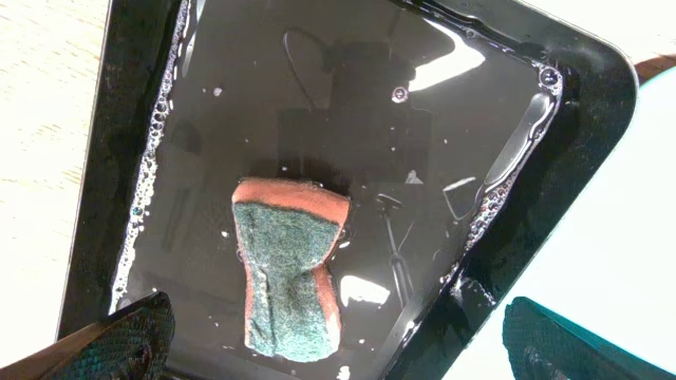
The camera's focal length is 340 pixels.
### please estimate depth for the sponge @ (290, 268)
Round it.
17 centimetres.

### What's the distance from my viewpoint to the spot at (465, 224)? Round it.
18 centimetres.

### Range to the spot at (61, 286)? Round it.
21 centimetres.

